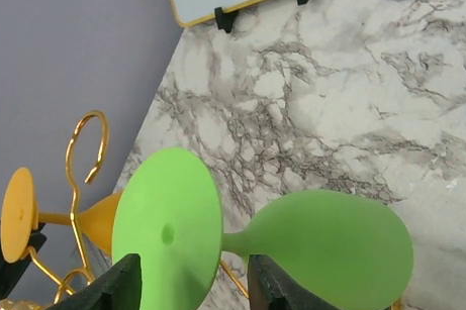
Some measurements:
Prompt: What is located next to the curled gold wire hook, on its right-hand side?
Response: A green stemmed cup

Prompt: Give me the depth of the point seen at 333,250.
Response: 213 millimetres

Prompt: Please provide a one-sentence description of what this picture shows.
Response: Dark gripper fingers are positioned near a green stemmed cup, with an orange item and a gold wire rack to the left, above a marble-patterned surface.

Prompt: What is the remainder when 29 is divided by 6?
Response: Five

